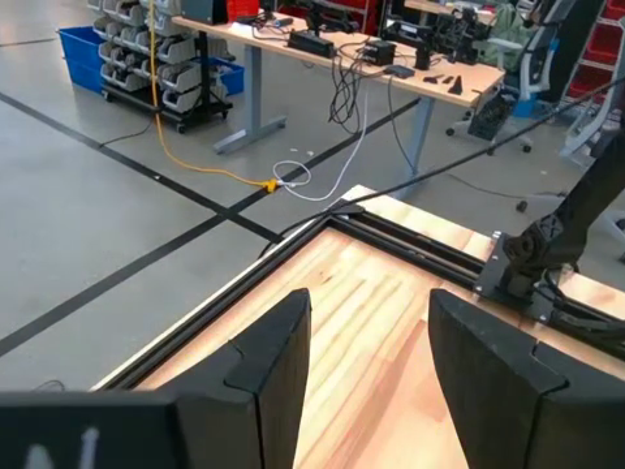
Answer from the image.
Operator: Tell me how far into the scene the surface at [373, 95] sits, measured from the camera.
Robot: 385.4 centimeters
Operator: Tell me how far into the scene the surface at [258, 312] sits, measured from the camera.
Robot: 65.2 centimeters
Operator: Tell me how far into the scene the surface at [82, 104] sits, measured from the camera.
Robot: 338.5 centimeters
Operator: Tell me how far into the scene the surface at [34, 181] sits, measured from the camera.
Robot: 247.8 centimeters
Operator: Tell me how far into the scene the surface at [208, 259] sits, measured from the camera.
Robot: 206.0 centimeters
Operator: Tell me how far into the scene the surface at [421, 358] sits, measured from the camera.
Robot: 60.2 centimeters
